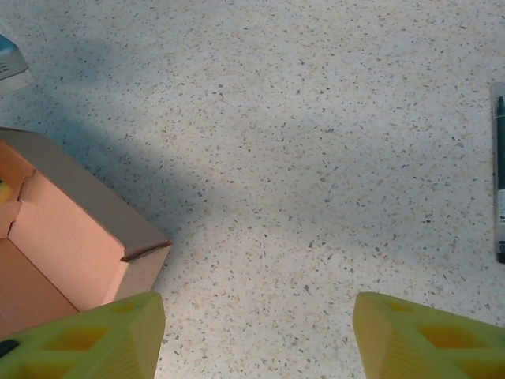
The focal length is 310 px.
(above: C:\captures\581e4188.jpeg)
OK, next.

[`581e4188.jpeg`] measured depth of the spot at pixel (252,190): 251 mm
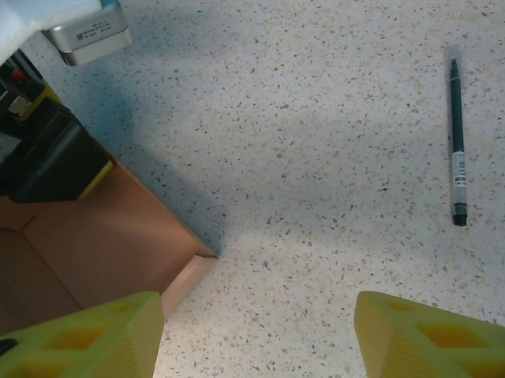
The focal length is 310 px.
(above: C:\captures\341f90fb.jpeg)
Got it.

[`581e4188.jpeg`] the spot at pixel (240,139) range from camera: 267 mm
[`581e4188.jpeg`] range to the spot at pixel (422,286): 214 mm
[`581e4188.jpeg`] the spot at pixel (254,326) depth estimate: 219 mm
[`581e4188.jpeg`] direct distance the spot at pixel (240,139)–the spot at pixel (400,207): 140 mm
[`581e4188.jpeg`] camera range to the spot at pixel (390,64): 272 mm
